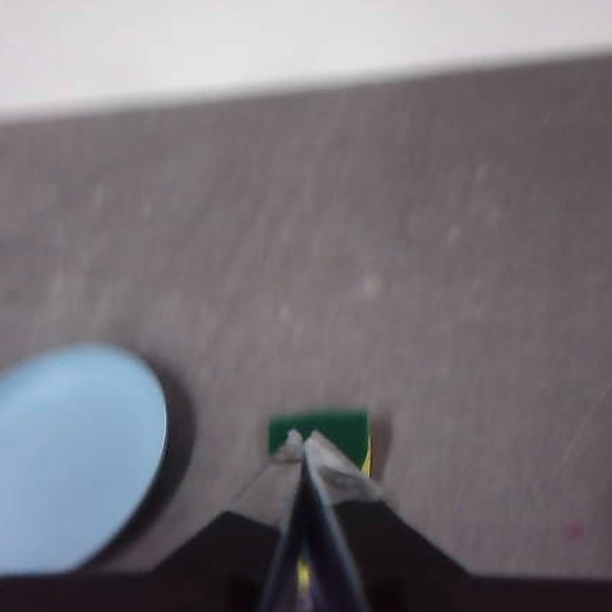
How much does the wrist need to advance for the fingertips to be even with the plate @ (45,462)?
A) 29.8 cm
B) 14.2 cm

A)

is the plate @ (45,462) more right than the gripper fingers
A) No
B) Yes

A)

